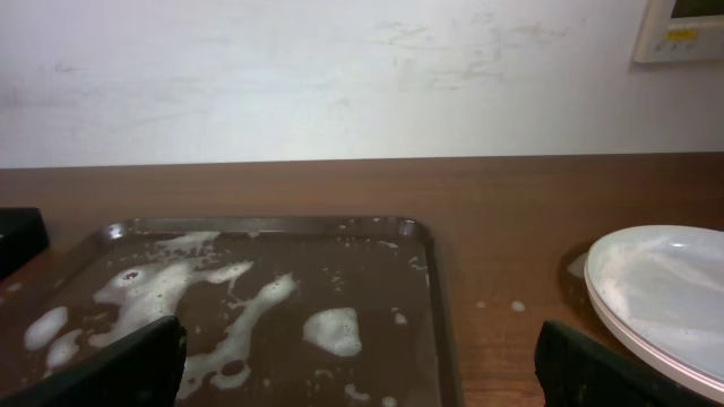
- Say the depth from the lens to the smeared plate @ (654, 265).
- About 13.3in
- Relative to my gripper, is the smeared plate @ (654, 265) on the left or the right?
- Right
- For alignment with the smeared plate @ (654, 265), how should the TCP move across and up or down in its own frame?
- 10.8in right, 4.8in down
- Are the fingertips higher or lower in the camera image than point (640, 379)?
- Higher
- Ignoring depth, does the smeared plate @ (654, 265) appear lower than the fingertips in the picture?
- No
